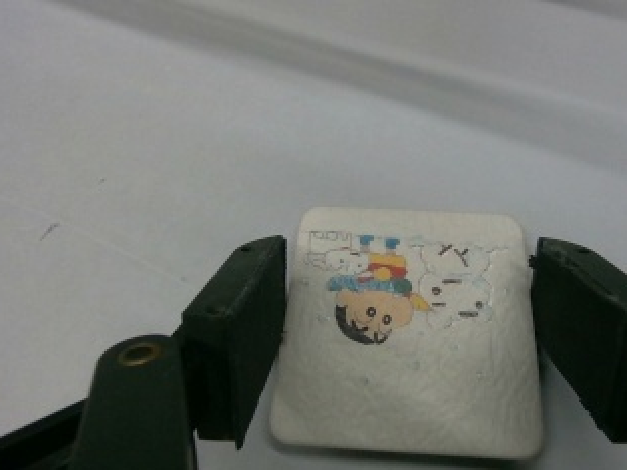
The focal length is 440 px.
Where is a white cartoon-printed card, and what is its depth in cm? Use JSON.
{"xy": [408, 358], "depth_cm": 8.7}
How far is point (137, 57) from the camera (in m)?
0.151
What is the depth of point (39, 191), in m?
0.126
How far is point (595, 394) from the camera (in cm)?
7.3
